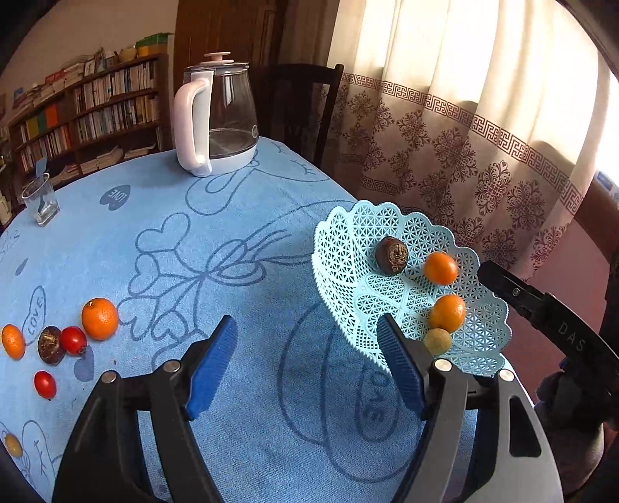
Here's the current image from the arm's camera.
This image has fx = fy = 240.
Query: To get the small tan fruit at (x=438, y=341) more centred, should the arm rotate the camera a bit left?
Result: no
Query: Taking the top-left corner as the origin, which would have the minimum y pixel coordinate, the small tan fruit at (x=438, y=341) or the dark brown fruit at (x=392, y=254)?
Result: the dark brown fruit
